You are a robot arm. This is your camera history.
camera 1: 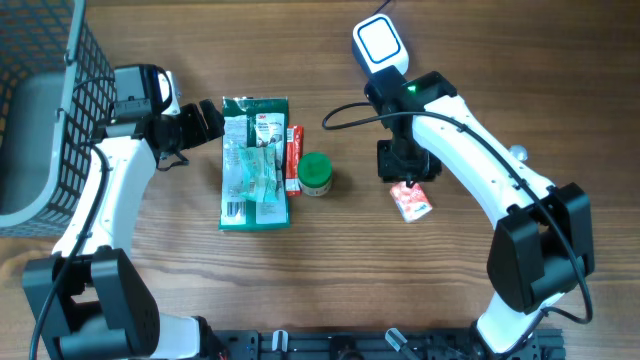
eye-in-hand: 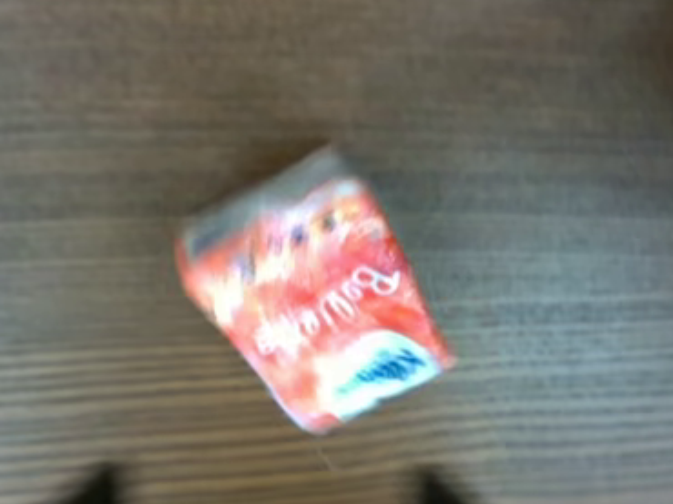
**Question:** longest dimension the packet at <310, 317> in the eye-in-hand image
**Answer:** That's around 7.5 centimeters.

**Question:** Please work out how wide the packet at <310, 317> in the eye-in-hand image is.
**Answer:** My estimate is 5.2 centimeters.

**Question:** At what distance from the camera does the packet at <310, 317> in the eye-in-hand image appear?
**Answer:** 16.0 centimeters from the camera.

